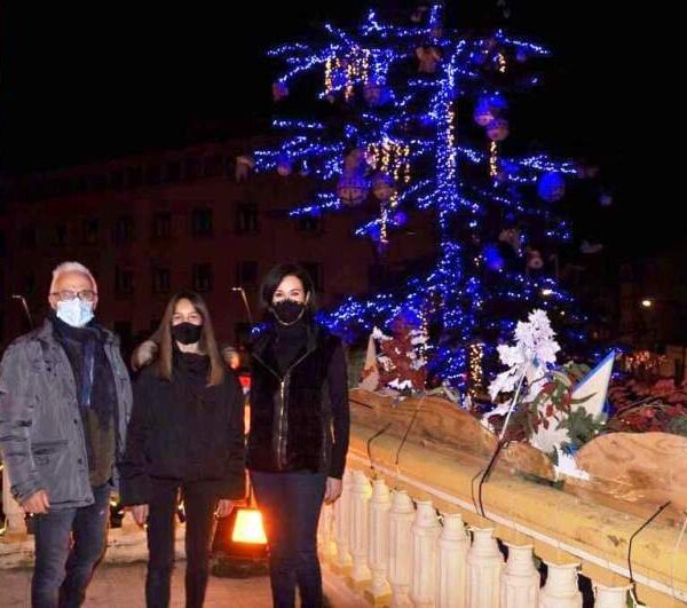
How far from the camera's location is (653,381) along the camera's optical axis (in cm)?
429

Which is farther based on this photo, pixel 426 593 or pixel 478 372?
pixel 478 372

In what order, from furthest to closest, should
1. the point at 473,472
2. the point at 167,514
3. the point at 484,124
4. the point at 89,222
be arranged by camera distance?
the point at 89,222, the point at 484,124, the point at 167,514, the point at 473,472

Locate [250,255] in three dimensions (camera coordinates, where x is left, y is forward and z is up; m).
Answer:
(4.60, 43.72, 2.37)

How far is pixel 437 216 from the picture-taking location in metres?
10.4

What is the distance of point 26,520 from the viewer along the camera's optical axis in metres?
5.27

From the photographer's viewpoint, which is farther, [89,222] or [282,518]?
[89,222]

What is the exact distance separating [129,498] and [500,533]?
1.69m

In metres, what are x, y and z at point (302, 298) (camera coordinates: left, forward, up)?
(0.18, 4.00, 0.03)

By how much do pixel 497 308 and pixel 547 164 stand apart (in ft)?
5.91

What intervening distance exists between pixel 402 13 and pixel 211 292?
35474 millimetres

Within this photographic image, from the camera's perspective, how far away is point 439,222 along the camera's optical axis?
10.2m

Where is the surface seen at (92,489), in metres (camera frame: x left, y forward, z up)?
(1.10, 3.87, -0.81)

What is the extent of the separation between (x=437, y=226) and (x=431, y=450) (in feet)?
21.5

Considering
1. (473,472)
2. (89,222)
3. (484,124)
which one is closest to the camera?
(473,472)

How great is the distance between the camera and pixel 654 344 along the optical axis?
37531 millimetres

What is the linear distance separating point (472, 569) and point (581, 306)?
8.18m

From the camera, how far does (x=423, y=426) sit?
165 inches

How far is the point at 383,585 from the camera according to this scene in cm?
432

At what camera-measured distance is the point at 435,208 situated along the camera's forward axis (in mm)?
10570

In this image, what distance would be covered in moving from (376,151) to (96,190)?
3967cm

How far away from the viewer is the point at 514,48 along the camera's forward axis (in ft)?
34.3

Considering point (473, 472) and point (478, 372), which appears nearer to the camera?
point (473, 472)
